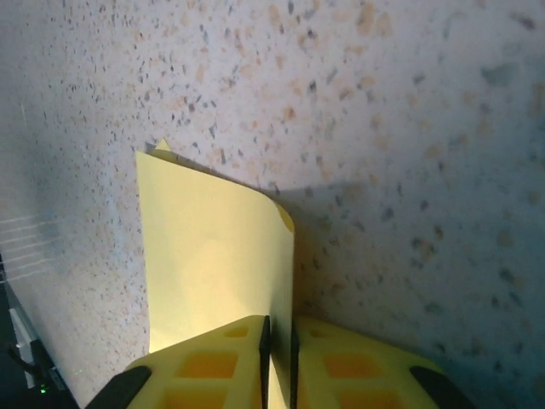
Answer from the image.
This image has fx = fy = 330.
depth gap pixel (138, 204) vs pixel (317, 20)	3.1in
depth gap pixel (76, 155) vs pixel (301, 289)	4.0in
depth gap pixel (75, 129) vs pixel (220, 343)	4.4in
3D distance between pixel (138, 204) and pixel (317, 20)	4.4in
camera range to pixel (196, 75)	4.0in
